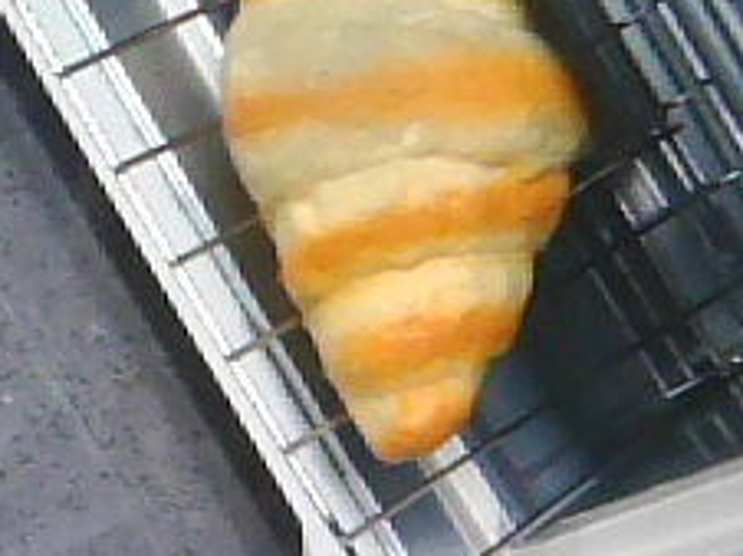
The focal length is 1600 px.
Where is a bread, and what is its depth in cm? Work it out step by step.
Position in the image: (399, 106)
Edge pixels: (237, 168), (531, 21)
Size in the image = √((531 − 237)² + (168 − 21)²) = 329 px
Actual size ≈ 6.5 cm
Depth = focal length × actual size ÷ size in the image = 1600 × 6.5 ÷ 329 = 31.6 cm
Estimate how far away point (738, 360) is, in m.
0.41
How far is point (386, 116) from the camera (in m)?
0.31
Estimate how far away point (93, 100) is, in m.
0.37
